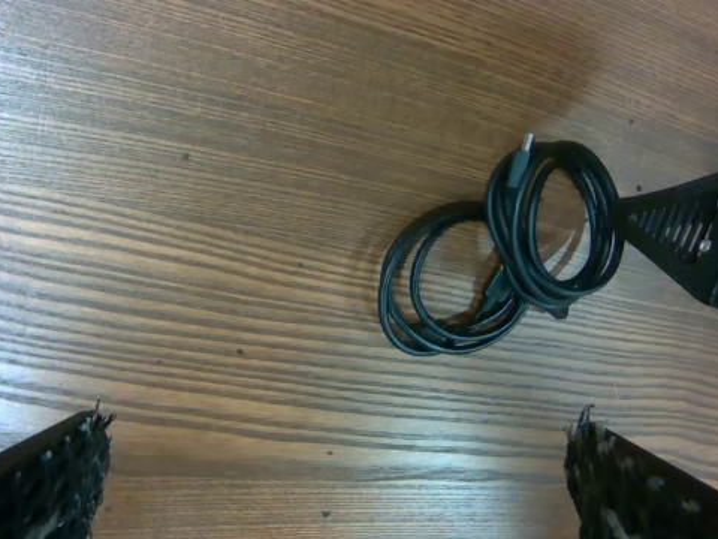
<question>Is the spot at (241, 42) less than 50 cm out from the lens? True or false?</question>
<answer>true</answer>
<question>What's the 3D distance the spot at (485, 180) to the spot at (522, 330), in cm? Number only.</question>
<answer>10.4</answer>
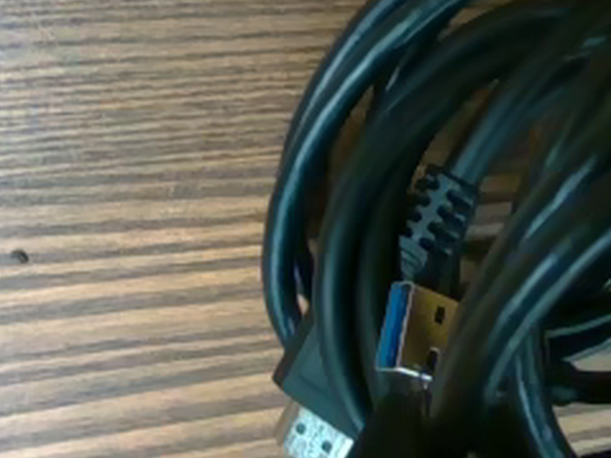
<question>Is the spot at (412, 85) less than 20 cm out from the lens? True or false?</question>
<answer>true</answer>
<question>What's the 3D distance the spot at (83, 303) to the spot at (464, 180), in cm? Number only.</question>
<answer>7.8</answer>
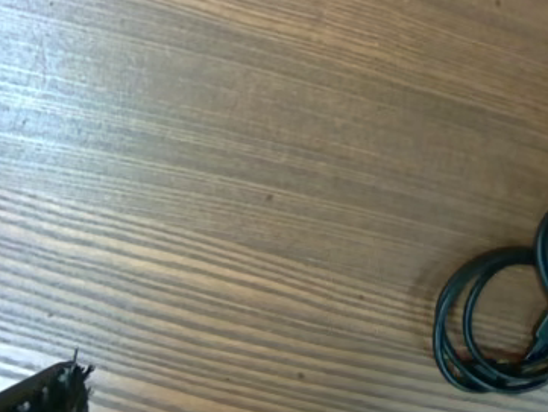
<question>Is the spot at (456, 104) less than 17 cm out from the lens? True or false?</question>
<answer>false</answer>
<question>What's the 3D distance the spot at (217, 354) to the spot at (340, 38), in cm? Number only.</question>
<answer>20.2</answer>
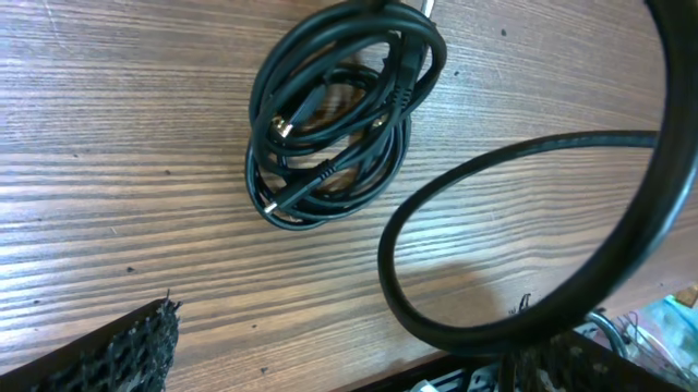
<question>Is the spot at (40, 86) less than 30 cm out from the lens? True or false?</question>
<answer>true</answer>
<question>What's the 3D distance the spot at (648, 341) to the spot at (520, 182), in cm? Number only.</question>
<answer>233.6</answer>
